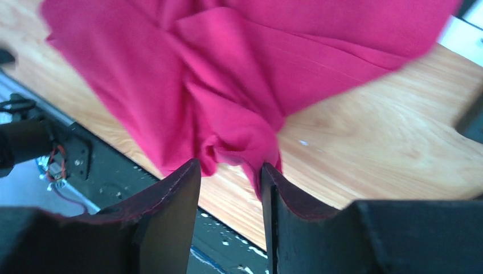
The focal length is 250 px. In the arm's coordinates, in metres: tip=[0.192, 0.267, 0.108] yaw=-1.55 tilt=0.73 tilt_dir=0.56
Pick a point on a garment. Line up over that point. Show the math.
Garment: pixel (201, 68)
Where the gripper would land: (256, 144)
Offset right in the image ≈ -0.056 m
Offset up in the image ≈ 0.056 m
Image right, in the arm's axes = (cos(yaw), sin(yaw)) = (cos(-1.55), sin(-1.55)) = (0.021, -1.000)
Image up, in the arm's axes = (-sin(yaw), cos(yaw)) = (1.000, 0.021)
Move = offset right × image right + offset up × image up = -0.056 × (0.021, -1.000) + 0.056 × (1.000, 0.021) = (0.055, 0.057) m
Target = tip + move = (0.192, 0.267) + (0.055, 0.057) = (0.247, 0.324) m
Distance to move = √(0.055² + 0.057²) = 0.079 m
Lined up before moving (within 0.02 m)? 0.079 ≥ 0.02, so no
